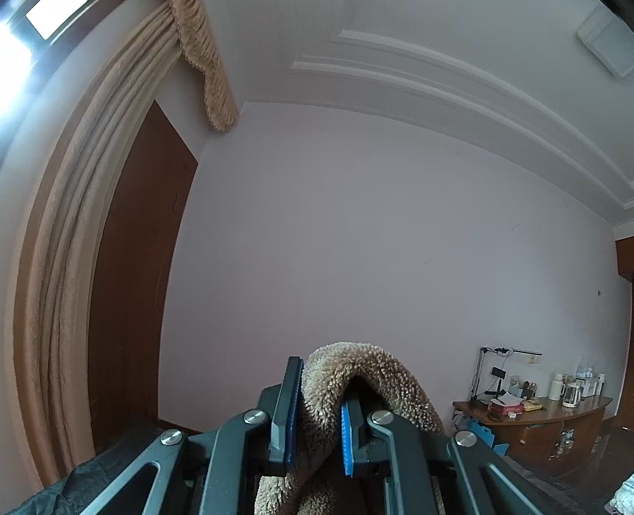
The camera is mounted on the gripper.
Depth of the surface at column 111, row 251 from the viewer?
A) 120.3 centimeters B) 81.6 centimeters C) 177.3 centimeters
A) 120.3 centimeters
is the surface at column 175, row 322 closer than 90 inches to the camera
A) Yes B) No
A) Yes
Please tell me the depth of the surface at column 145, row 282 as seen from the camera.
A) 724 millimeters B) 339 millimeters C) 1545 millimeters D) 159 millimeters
C) 1545 millimeters
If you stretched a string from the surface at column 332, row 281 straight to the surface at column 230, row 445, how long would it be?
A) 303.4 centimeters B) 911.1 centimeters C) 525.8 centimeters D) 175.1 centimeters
D) 175.1 centimeters
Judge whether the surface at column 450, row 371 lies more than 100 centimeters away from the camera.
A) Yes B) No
A) Yes
